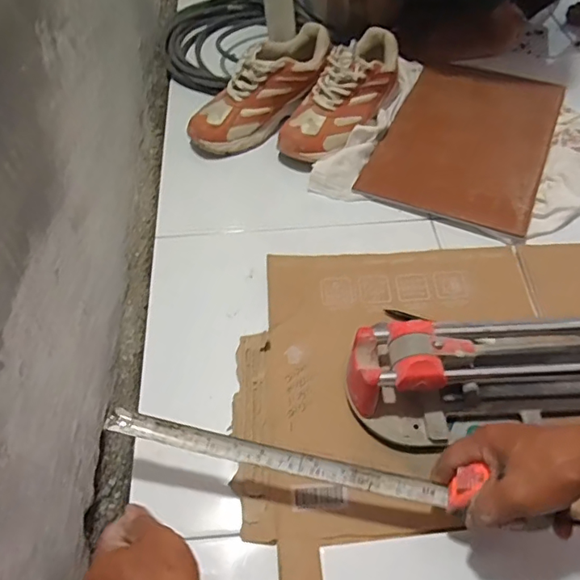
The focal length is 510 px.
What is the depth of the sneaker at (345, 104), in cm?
81.8
